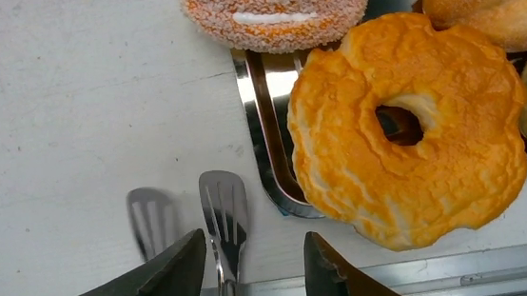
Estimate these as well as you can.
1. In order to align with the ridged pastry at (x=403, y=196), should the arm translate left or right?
Right, I think.
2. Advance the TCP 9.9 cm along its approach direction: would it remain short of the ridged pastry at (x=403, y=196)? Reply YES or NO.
NO
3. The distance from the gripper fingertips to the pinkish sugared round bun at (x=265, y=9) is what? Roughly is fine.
Roughly 0.13 m.
